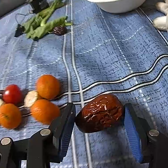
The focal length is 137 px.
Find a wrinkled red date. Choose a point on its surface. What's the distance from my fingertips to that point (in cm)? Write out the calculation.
Where the fingertips would meet: pixel (99, 108), depth: about 12.9 cm
Wrinkled red date: pixel (101, 120), depth: about 10.8 cm
Ahead = object depth - fingertip depth = 10.8 - 12.9 = -2.1 cm
Right of the fingertips: about 0.2 cm
Down from the fingertips: about 0.4 cm
Straight-line distance = sqrt(ahead^2 + right^2 + down^2) = sqrt((-2.1)^2 + 0.2^2 + 0.4^2) = 2.1 cm
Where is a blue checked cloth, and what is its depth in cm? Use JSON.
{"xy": [122, 55], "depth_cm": 18.1}
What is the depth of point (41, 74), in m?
0.204
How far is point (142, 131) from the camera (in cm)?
7.8
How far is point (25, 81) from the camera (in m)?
0.207
